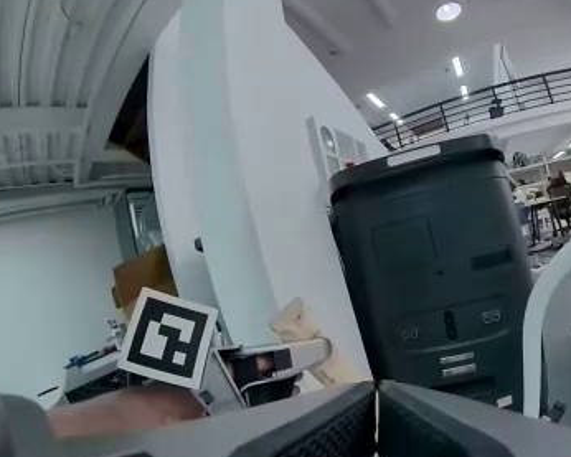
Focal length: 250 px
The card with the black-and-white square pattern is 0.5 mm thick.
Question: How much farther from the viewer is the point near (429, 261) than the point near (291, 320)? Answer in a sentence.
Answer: The offset in depth of the point near (429, 261) relative to the point near (291, 320) is 27.3 centimeters.

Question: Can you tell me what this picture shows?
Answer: It shows a tilted view of a large indoor workspace, with a hand near a device bearing a black-and-white square marker, a white panel, and a big dark case-like object under a railed upper level.

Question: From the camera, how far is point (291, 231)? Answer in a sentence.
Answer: The range from the camera to point (291, 231) is 53.6 centimeters.

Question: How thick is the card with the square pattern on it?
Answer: 0.5 mm

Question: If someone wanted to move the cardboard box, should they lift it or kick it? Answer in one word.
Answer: Lift

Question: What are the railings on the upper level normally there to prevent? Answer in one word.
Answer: Falls

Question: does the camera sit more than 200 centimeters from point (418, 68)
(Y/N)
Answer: Y

